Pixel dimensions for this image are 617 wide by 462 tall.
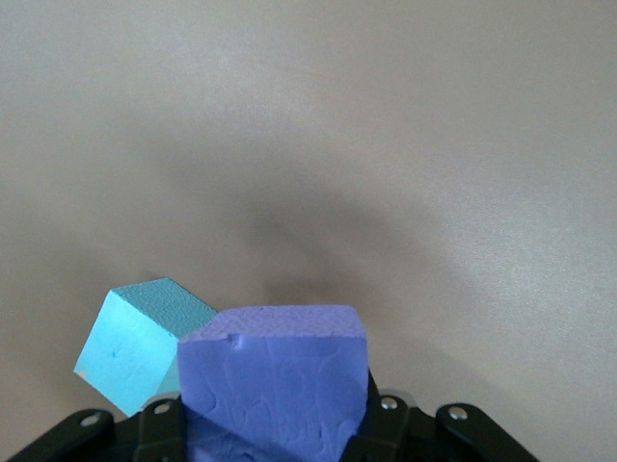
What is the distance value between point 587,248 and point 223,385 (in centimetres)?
21.0

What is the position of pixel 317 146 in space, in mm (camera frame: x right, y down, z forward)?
(4, -57, 249)

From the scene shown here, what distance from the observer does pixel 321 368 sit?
0.108 m

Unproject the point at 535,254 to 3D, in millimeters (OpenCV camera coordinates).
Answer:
(131, 13, 215)

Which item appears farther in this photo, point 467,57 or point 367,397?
point 467,57

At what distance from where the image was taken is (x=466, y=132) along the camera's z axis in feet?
0.737

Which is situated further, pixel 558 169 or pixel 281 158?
pixel 281 158

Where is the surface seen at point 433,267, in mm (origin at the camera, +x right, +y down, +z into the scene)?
(76, 21, 230)

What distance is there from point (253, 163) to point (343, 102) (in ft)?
0.242

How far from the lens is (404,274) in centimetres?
23.5

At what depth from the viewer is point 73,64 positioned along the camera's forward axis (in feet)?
0.986

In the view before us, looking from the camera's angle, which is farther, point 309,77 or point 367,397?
point 309,77

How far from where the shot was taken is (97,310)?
0.296 metres

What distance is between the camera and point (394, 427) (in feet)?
0.333

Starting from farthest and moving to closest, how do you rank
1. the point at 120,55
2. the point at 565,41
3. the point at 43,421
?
the point at 43,421, the point at 120,55, the point at 565,41

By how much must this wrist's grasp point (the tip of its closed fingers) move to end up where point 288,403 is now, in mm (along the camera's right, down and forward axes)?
(4, -9, -54)

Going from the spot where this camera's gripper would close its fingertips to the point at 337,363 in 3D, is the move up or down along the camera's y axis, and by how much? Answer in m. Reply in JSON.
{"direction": "up", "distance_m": 0.022}

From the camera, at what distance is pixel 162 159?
0.918 feet

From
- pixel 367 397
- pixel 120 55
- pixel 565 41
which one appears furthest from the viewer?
pixel 120 55

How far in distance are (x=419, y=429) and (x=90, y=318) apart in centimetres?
28.3

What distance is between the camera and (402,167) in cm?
23.4

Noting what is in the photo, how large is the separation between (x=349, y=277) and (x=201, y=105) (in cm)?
16.3

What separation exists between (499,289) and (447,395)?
73 millimetres

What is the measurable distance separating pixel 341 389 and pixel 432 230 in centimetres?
14.6

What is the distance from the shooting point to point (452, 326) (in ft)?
0.746

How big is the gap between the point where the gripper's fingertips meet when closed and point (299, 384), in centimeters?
5.7

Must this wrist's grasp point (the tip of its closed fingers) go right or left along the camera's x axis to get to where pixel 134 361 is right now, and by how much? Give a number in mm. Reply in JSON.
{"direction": "left", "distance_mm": 95}
